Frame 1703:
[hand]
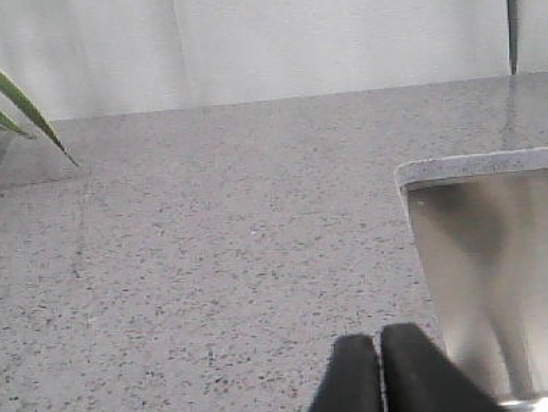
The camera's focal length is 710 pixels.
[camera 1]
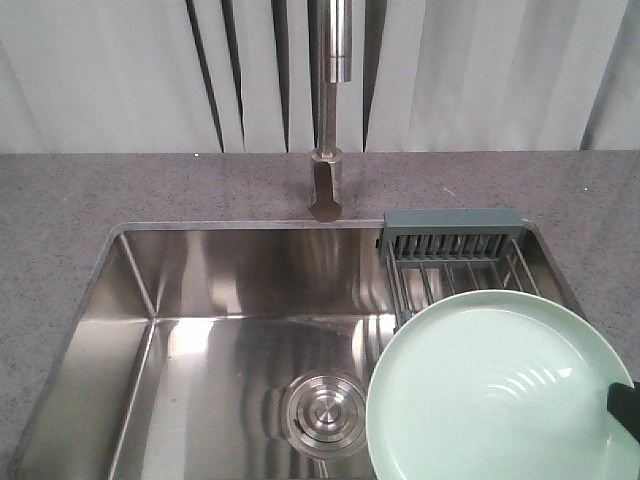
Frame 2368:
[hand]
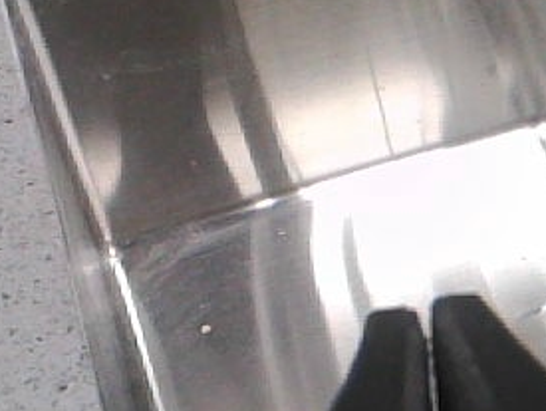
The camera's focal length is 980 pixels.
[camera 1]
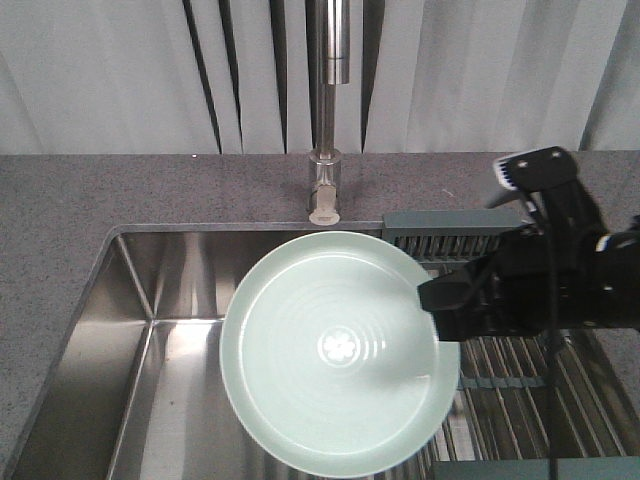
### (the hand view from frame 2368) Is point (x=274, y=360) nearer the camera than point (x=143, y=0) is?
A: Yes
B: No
B

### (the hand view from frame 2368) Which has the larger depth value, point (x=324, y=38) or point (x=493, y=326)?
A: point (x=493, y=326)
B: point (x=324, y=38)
B

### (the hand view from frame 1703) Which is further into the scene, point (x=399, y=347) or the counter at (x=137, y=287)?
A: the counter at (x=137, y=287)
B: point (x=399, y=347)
A

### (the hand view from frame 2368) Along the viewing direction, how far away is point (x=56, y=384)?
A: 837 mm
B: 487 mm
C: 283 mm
C

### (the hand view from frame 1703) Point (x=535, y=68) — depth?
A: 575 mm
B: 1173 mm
A

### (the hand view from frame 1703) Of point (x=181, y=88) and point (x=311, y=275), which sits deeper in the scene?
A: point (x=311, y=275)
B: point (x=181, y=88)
B

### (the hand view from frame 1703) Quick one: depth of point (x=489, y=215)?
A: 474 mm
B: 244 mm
A

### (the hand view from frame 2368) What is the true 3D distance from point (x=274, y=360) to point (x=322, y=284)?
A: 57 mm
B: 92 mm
A

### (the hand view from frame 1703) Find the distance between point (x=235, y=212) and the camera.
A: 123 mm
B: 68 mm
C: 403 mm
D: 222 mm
C

